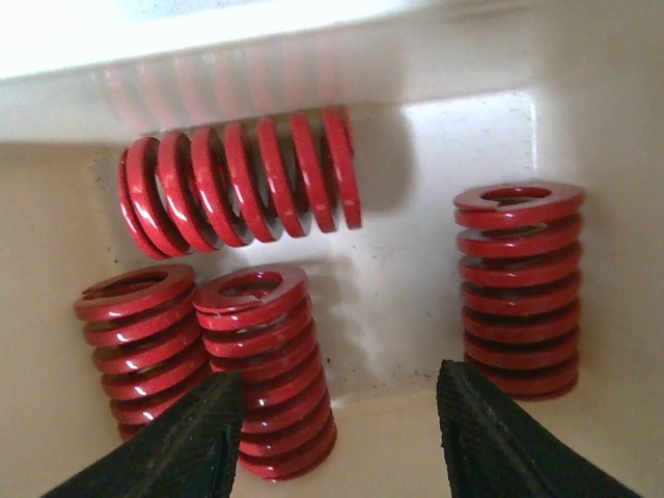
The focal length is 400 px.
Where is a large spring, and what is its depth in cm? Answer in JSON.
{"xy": [197, 192], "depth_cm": 9.4}
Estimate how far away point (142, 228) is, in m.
0.095
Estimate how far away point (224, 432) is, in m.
0.082
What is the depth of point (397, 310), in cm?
12.5
